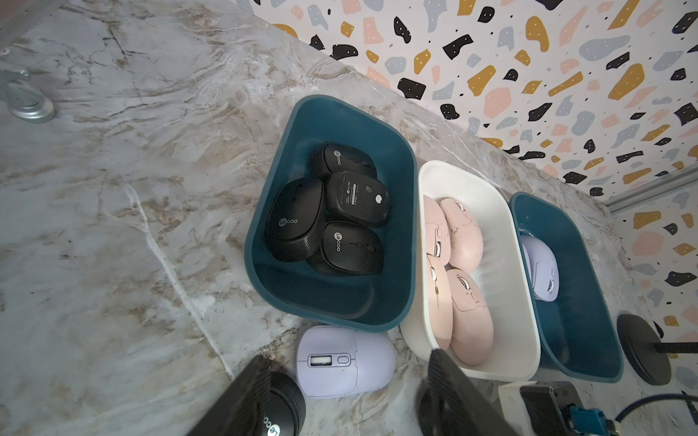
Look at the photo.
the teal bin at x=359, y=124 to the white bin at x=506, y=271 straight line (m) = 0.273
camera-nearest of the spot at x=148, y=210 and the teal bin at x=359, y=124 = spot at x=148, y=210
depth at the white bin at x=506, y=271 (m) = 0.333
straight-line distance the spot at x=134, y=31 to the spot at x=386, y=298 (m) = 0.435
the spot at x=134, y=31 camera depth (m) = 0.307
